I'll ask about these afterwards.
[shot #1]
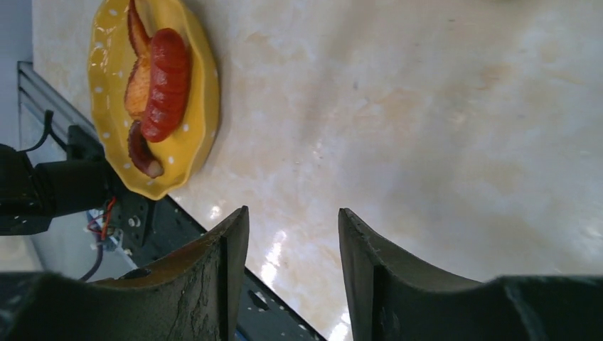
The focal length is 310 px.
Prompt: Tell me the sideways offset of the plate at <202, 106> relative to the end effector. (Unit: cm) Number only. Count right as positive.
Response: -7.2

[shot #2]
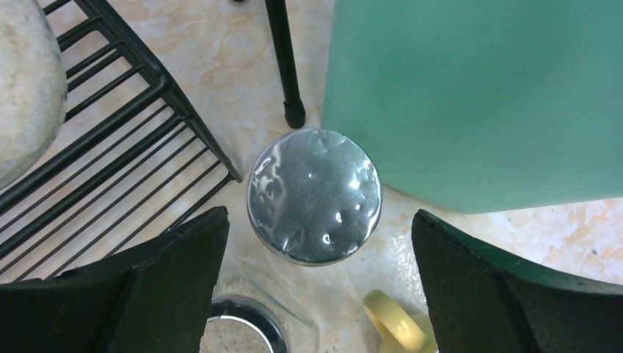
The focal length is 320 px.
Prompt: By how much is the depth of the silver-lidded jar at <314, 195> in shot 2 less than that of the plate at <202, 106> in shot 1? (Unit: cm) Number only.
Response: 10.8

